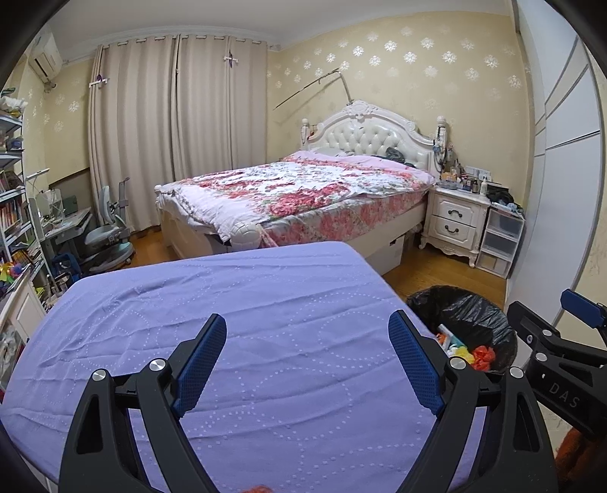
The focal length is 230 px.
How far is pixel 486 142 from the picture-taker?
4.665 feet

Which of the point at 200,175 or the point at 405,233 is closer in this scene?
the point at 405,233

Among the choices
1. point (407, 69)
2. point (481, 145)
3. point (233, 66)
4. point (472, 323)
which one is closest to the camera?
point (472, 323)

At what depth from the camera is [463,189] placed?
1.57 m

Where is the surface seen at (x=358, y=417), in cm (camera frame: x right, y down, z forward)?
(5.1, 15.9, 18.4)

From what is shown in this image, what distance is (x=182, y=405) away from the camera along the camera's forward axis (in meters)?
0.05

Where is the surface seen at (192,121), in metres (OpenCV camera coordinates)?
(-1.397, -1.633, 2.270)

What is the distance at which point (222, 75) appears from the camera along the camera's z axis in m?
2.23

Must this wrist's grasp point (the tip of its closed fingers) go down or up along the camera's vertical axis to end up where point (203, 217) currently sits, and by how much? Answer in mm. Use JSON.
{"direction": "up", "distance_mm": 176}

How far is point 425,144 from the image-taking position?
1.80 m

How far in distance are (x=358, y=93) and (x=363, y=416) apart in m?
2.85

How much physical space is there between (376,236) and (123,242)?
2330 mm

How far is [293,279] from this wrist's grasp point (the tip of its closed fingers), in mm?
281

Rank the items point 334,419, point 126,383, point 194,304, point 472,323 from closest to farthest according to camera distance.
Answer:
point 126,383 → point 334,419 → point 194,304 → point 472,323

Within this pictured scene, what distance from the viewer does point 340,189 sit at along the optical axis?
1055 millimetres

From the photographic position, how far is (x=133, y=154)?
1936 mm

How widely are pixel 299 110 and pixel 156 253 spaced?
102.49 inches

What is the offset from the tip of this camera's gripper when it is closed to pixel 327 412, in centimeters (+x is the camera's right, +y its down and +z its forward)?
(2.1, 12.2, 6.1)

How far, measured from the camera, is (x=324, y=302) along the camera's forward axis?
350 millimetres

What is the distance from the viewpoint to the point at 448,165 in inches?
68.14

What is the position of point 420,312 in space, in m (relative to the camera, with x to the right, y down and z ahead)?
(0.253, 0.128, 0.464)

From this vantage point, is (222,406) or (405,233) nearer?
(222,406)

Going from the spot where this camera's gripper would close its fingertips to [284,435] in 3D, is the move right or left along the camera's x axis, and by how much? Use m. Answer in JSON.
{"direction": "left", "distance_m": 0.021}

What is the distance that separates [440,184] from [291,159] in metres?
1.60

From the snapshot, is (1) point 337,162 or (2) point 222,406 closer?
(2) point 222,406

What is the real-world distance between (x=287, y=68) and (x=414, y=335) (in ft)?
12.61

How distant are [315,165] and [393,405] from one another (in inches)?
82.56
